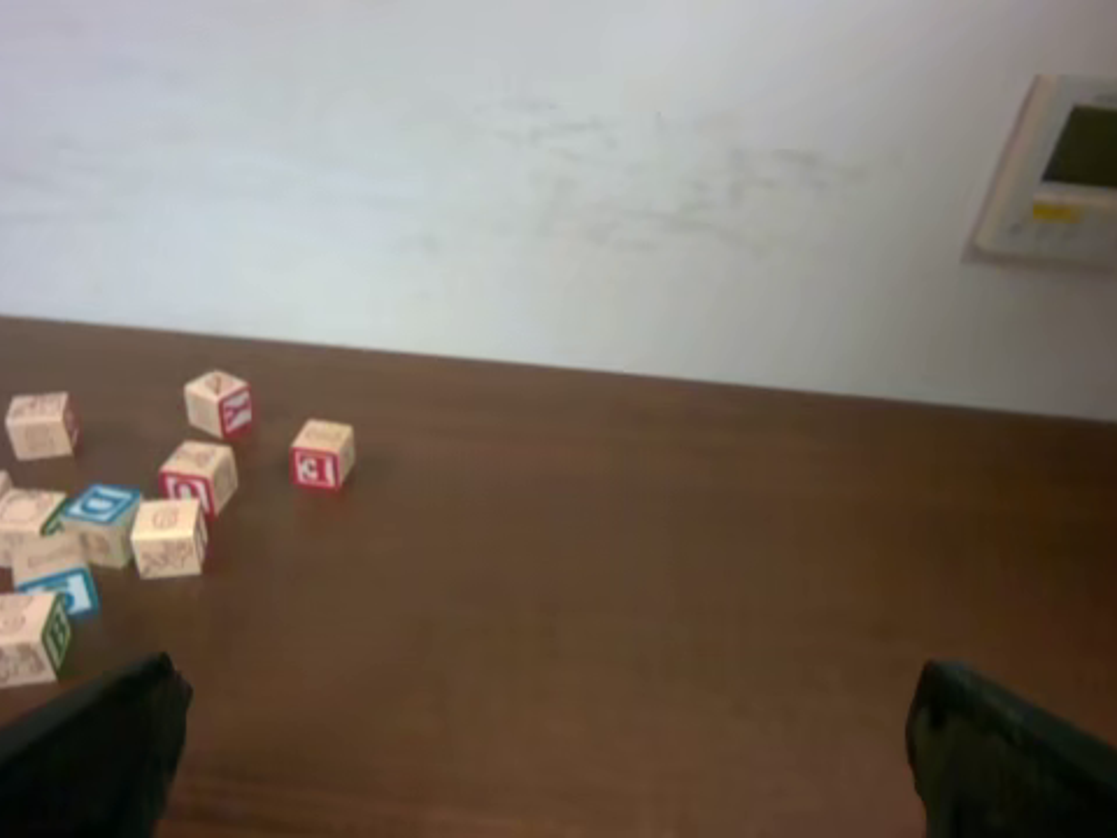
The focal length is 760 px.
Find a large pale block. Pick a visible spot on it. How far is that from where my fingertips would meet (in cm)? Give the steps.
Where the fingertips would meet: pixel (541, 693), depth ≈ 9.5 cm
Large pale block: pixel (15, 643), depth ≈ 32.2 cm
Ahead = object depth - fingertip depth = 32.2 - 9.5 = 22.7 cm
Right of the fingertips ≈ -22.7 cm
Down from the fingertips ≈ 6.3 cm
Total distance = √(ahead² + right² + down²) = √(22.7² + (-22.7)² + 6.3²) = 32.7 cm
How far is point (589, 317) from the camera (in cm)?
62.3
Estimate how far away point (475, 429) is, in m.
0.55
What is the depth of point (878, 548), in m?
0.49
